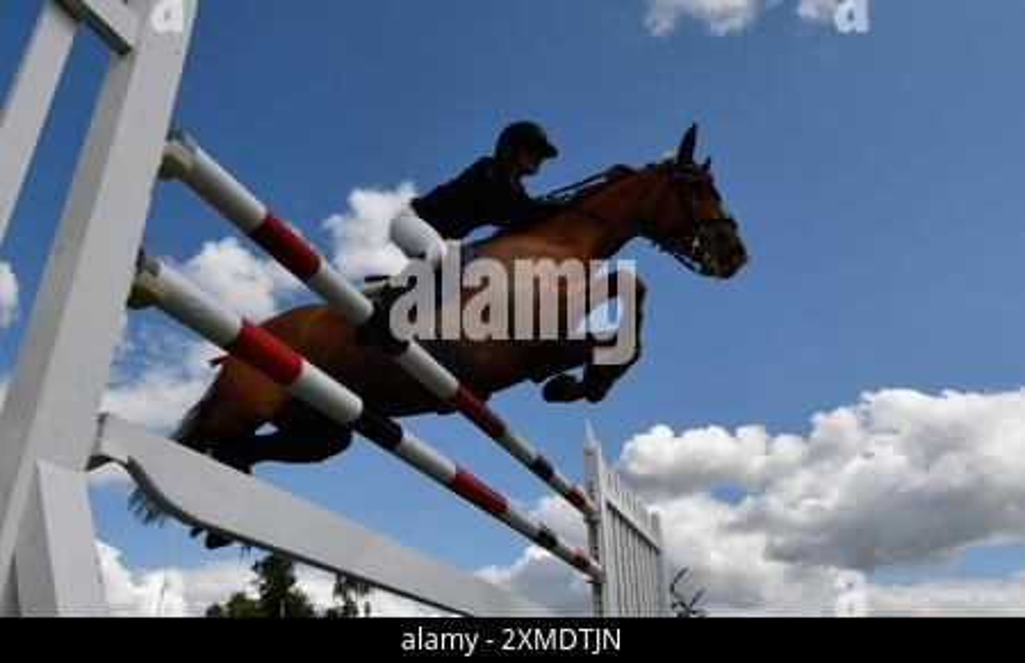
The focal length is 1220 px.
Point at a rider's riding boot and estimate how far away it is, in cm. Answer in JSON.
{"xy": [383, 322], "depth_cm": 427.9}
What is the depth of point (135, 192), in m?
3.225
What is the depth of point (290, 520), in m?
3.443
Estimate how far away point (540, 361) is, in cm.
518.7
